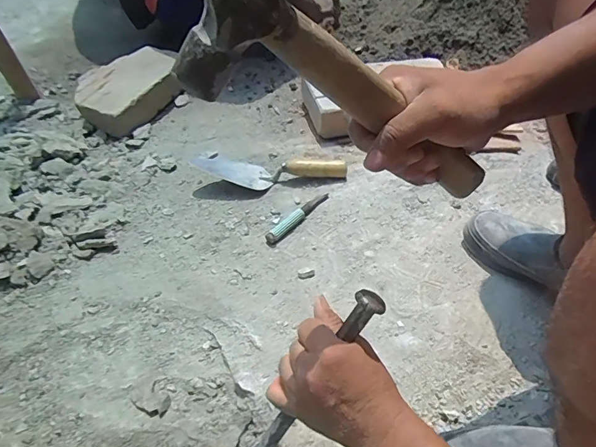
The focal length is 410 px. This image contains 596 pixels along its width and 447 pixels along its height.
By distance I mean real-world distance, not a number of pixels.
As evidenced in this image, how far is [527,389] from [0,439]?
665 mm

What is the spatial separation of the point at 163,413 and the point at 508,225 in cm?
57.7

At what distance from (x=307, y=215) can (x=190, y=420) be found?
0.399 meters

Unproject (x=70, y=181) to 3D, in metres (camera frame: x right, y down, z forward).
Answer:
(-0.467, -0.085, 0.890)

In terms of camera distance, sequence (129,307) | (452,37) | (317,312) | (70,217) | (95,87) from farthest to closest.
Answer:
(452,37)
(95,87)
(70,217)
(129,307)
(317,312)

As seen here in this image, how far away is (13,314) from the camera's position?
63.7 centimetres

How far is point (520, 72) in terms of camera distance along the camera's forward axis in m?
0.286

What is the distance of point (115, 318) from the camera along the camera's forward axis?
25.22 inches

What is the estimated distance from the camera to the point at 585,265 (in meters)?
0.124

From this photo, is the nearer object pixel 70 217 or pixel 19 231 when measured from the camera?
pixel 19 231

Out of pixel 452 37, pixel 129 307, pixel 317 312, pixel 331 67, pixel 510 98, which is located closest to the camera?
pixel 331 67

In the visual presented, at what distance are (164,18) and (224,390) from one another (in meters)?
1.118

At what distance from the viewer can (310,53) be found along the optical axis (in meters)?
0.241

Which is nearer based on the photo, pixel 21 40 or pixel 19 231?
pixel 19 231

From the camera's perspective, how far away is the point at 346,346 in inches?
12.66

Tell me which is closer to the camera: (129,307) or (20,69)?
(129,307)

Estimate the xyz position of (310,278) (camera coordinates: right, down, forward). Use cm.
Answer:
(2.2, 9.1, 67.4)

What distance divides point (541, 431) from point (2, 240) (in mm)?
793

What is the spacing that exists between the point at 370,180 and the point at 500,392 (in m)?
0.461

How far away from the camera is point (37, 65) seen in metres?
1.308

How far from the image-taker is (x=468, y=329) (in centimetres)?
56.7

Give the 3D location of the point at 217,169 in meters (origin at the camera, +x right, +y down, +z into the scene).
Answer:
(-0.162, -0.108, 0.859)

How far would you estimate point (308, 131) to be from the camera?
3.362ft
